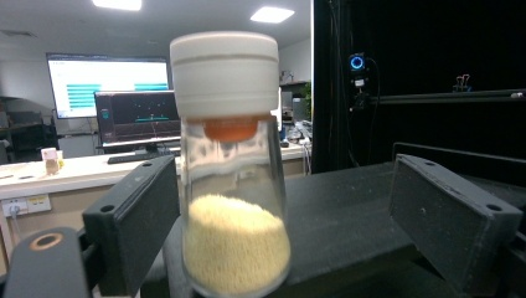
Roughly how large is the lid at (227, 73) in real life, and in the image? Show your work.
True span: about 5.1 cm
Edge pixels: (173, 78), (278, 69)
Span in the image = sqrt((278 - 173)^2 + (78 - 69)^2) = 105 px
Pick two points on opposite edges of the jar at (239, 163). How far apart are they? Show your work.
True span: about 5.3 cm
Edge pixels: (181, 167), (281, 161)
Span in the image = sqrt((281 - 181)^2 + (167 - 161)^2) = 100 px
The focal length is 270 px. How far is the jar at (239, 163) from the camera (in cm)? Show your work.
Depth = focal length * true span / span in the image = 270 * 5.3 / 100 = 14.3 cm
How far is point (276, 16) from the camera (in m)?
3.468
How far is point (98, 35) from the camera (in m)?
3.965
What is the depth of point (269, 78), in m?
0.131
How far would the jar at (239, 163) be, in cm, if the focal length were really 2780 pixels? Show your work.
Depth = focal length * true span / span in the image = 2780 * 5.3 / 100 = 147.3 cm
